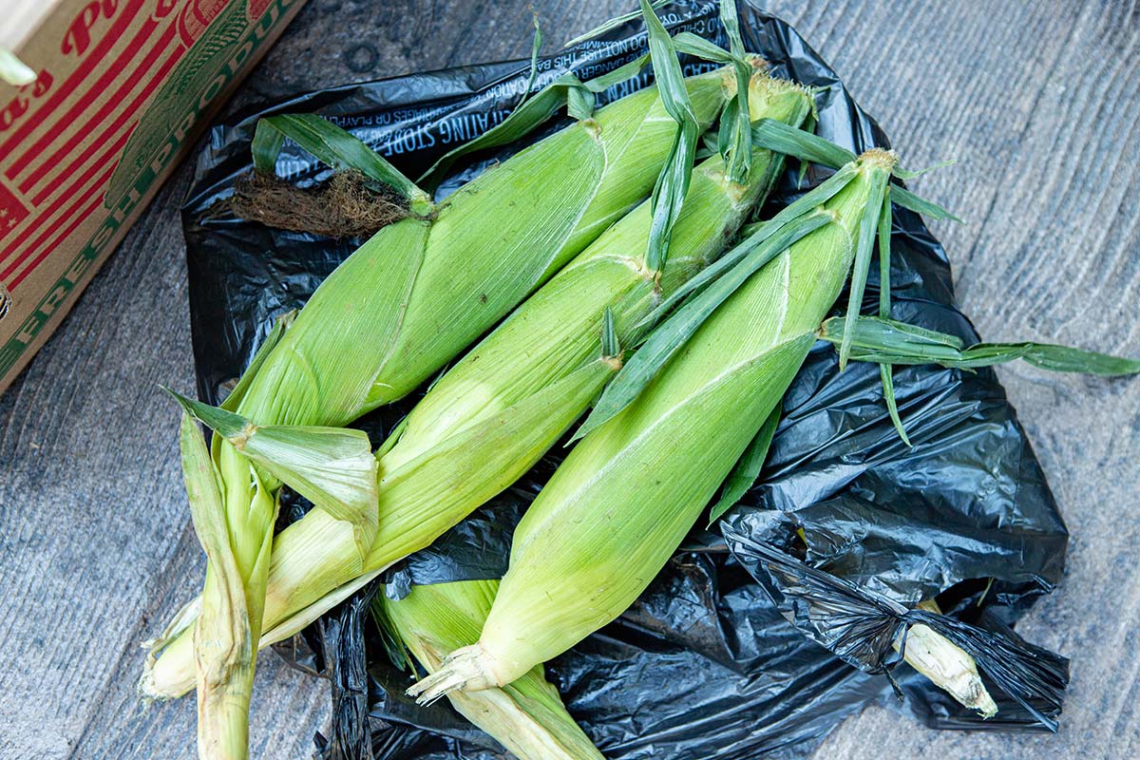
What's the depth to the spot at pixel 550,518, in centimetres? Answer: 43.9 centimetres.
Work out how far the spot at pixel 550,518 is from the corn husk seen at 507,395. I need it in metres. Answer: 0.048 metres.
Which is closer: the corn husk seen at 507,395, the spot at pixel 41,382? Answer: The corn husk seen at 507,395.
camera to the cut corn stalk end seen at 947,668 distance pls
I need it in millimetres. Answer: 456 millimetres.
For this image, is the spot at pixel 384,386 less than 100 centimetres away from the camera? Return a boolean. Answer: True
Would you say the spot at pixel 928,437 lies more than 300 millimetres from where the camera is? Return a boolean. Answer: True
